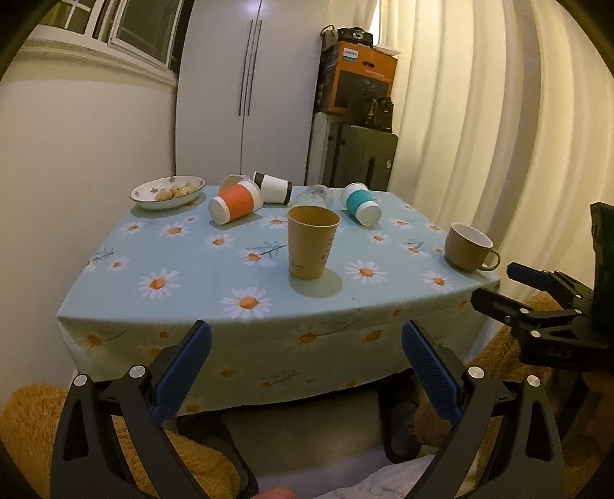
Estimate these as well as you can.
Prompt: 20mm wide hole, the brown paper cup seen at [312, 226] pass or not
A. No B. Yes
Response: A. No

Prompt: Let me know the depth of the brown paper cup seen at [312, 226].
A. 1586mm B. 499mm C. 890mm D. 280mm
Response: D. 280mm

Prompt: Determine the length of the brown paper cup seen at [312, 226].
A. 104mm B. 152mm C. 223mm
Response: A. 104mm

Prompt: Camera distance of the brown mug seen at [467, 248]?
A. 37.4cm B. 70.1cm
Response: A. 37.4cm

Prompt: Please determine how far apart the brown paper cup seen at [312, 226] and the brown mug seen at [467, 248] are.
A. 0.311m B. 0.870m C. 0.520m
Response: A. 0.311m

